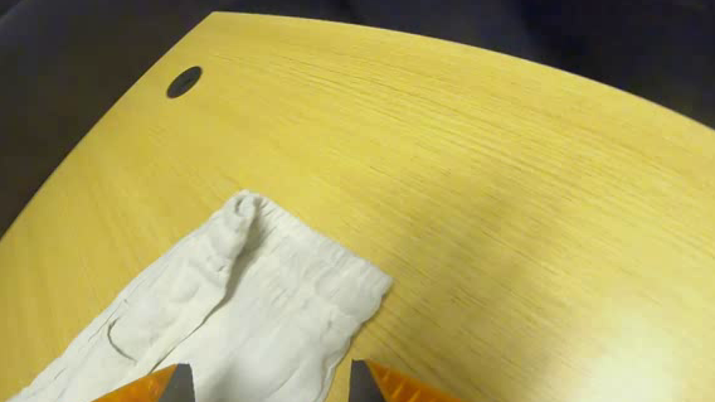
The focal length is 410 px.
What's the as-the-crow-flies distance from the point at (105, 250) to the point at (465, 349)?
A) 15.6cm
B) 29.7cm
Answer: B)
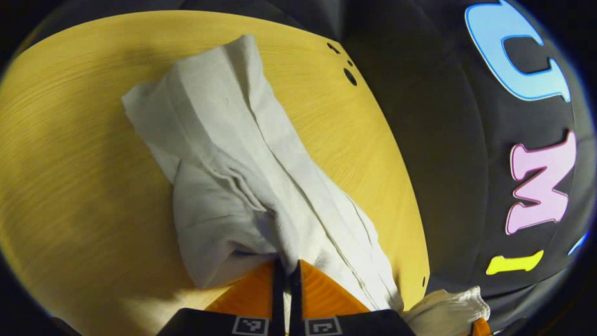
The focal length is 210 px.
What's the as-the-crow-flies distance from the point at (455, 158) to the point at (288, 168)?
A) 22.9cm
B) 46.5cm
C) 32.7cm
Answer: B)
